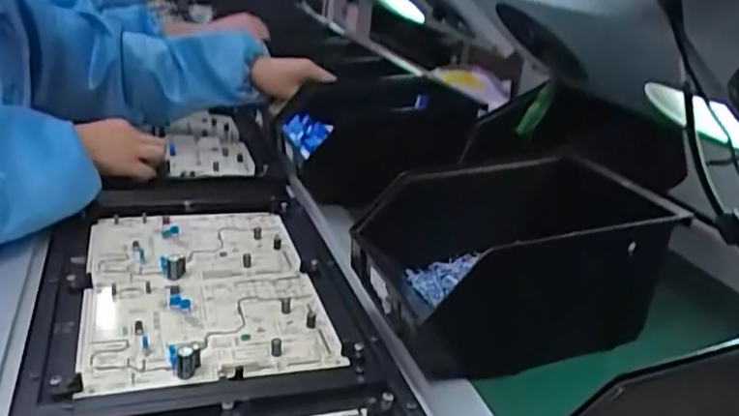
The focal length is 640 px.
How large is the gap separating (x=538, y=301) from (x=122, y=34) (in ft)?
2.19

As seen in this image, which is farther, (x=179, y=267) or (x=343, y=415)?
(x=179, y=267)

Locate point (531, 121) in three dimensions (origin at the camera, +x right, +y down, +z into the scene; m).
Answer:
(0.169, -0.090, 0.666)

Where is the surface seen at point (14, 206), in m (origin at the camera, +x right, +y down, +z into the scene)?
(-0.322, -0.001, 0.579)

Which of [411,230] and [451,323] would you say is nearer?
[451,323]

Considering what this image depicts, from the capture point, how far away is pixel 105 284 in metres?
0.58

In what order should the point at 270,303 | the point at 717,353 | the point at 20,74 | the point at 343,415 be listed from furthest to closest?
the point at 20,74
the point at 270,303
the point at 343,415
the point at 717,353

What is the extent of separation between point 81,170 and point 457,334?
0.43 meters

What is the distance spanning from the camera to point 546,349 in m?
0.50

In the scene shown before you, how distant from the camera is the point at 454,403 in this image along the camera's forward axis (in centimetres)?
47.3

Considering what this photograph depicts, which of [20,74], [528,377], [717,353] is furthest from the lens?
[20,74]

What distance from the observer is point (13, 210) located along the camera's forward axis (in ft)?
1.90

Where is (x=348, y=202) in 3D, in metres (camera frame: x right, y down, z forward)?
(-0.025, -0.006, 0.775)

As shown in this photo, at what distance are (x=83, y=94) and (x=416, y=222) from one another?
56.2 cm

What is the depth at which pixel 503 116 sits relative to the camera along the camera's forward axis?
803 mm

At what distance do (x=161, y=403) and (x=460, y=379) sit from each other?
0.715 ft

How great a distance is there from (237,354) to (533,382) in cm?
23.4

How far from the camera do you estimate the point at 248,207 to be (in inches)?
31.17

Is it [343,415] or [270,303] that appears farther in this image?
[270,303]

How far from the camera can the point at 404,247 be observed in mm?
596

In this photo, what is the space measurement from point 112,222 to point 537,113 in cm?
47.0

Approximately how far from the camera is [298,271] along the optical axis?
63.8 centimetres

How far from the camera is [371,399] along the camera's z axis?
1.507 ft
